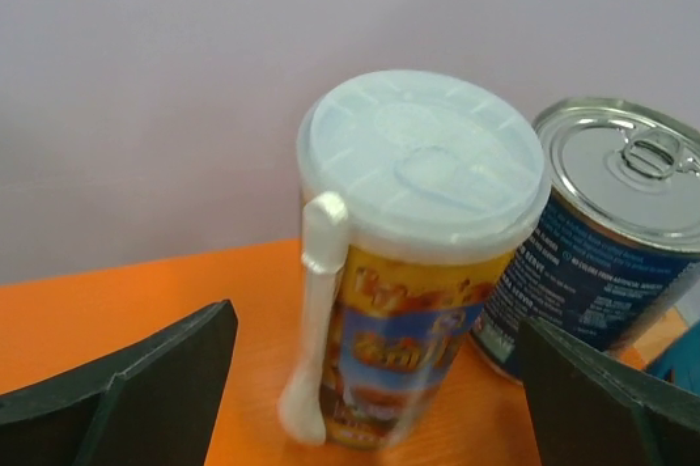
The true width of the white lid at (435, 162) is 6.4 centimeters.
The small can at (649, 202) lies at roughly 18.3 centimeters from the camera.
The distance from the camera to the white lid at (435, 162) is 12.5 centimeters.
